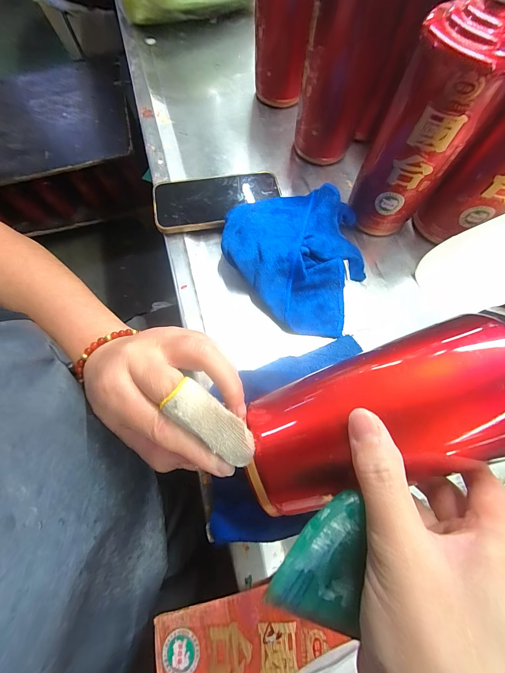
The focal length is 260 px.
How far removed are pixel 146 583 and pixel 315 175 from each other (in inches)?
18.91

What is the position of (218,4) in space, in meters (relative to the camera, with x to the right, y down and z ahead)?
(-0.060, -0.581, 0.457)

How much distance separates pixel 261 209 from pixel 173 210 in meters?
0.11

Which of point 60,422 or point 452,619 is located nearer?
point 452,619

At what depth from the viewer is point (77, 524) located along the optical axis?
16.1 cm

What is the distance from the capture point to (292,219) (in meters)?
0.29

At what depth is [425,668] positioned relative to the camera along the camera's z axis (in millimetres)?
90

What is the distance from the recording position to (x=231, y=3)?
0.47 metres

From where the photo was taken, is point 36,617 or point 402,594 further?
point 36,617

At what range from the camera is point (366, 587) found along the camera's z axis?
0.369 feet

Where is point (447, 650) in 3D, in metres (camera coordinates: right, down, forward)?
(0.065, 0.105, 0.091)

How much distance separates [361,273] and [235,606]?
0.33 metres

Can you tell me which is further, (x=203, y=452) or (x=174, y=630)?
(x=174, y=630)

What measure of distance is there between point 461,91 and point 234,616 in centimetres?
40.9

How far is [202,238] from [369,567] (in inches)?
12.84

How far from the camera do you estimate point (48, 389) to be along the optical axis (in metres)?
0.18

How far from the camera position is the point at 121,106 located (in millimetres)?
941

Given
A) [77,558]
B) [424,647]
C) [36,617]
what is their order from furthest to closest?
[77,558], [36,617], [424,647]

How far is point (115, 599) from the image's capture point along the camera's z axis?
196 mm

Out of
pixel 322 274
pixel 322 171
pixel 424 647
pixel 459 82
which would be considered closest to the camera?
pixel 424 647

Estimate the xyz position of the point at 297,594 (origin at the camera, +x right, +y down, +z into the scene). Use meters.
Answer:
(0.018, 0.106, 0.110)

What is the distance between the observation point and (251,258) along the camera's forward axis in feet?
0.92

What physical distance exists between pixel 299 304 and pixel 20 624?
29.7 cm
